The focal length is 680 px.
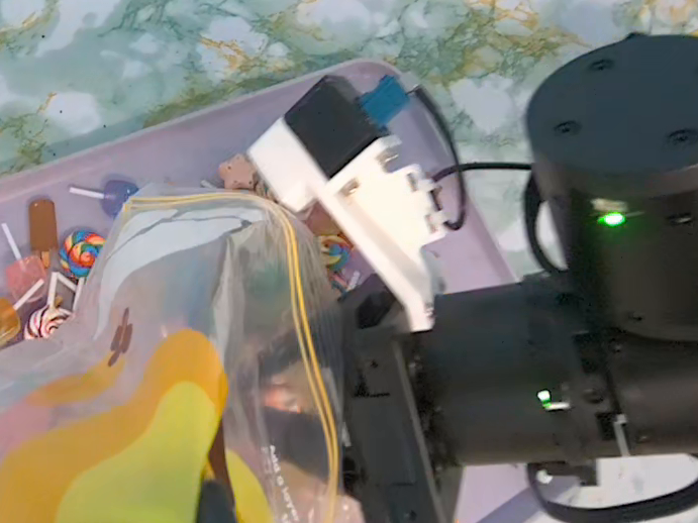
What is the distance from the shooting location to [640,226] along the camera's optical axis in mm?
198

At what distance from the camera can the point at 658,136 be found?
197mm

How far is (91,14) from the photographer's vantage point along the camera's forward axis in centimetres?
39.8

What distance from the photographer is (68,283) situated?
35.1 centimetres

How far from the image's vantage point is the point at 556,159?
20.5 centimetres

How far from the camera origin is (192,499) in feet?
0.287

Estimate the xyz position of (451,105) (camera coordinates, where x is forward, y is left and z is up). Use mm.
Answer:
(508, -68, 107)

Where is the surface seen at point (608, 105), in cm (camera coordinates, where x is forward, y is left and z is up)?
(21.2, -7.0, 4.3)

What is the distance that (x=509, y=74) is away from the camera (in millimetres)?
540

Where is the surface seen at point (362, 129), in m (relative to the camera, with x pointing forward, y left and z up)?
(0.259, -0.004, 0.047)

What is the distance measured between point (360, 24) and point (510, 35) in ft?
0.416

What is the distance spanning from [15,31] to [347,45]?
231 mm

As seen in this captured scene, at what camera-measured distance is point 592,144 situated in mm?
203

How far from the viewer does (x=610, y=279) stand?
8.46 inches

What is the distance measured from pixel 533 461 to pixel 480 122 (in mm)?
302
